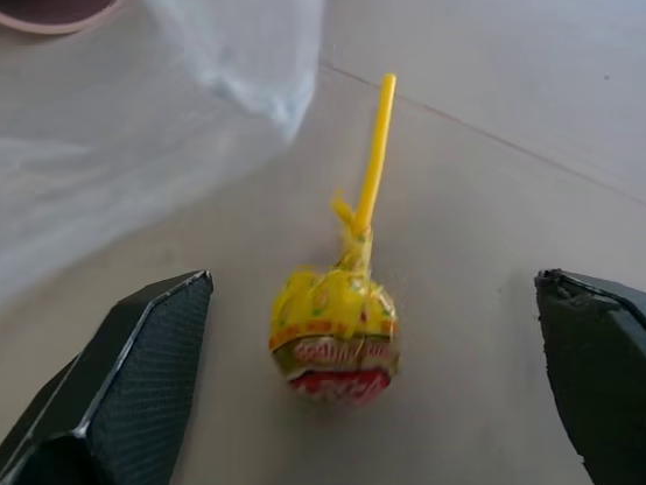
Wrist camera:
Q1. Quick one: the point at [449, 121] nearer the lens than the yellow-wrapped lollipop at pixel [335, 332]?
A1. No.

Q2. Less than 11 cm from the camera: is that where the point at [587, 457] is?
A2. Yes.

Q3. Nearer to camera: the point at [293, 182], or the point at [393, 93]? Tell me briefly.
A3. The nearer one is the point at [293, 182].

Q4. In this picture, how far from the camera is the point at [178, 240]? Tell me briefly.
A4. I'd say 11.1 cm.

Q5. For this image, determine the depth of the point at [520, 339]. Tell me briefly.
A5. Estimated at 9.7 cm.

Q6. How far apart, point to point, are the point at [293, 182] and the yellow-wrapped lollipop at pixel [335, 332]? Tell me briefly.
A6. The distance is about 4.9 cm.

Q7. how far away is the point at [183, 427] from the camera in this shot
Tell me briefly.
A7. I'd estimate 7.9 cm.

